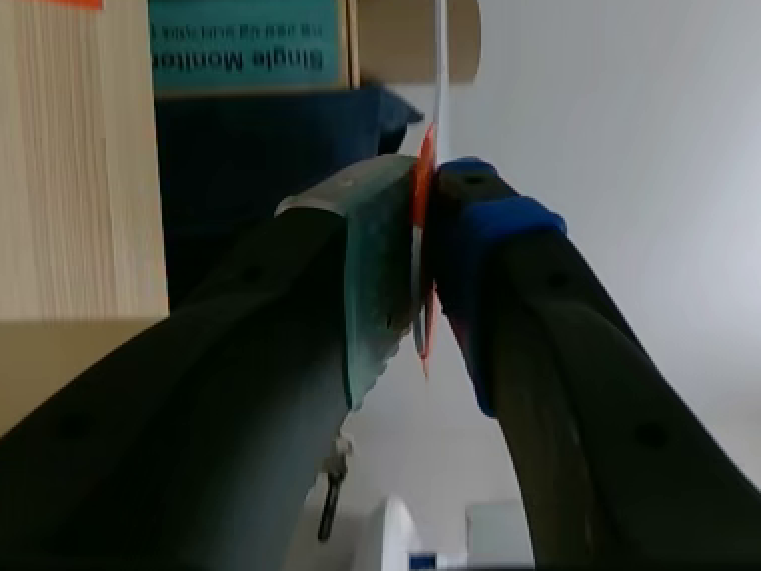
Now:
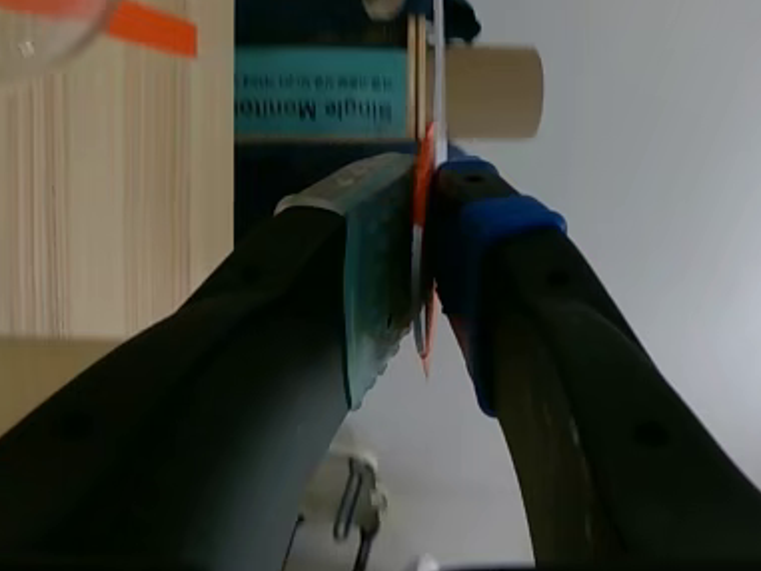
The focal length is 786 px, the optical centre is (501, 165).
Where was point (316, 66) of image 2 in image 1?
[240, 15]
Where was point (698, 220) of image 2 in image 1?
[647, 156]
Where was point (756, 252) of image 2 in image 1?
[705, 186]
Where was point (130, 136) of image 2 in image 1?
[28, 98]
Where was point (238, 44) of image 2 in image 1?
out of view
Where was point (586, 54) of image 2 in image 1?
out of view
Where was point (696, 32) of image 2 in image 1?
out of view
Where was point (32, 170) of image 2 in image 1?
out of view
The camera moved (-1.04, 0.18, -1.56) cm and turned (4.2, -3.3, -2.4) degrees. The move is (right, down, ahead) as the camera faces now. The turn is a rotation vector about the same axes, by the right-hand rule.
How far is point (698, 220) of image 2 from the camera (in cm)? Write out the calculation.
Match in image 1: (647, 156)
Lens distortion: small
With the camera's turn undone = (647, 156) rotated by (-4.2, 3.3, 2.4) degrees = (694, 221)
Disparity in x = 694 − 698 = -4 px, too small to triangulate
Depth by eye ≈ 141.9 cm
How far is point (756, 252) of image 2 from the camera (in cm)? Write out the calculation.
Match in image 1: (705, 186)
Lens distortion: small
With the camera's turn undone = (705, 186) rotated by (-4.2, 3.3, 2.4) degrees = (753, 254)
Disparity in x = 753 − 756 = -3 px, too small to triangulate
Depth by eye ≈ 148.4 cm
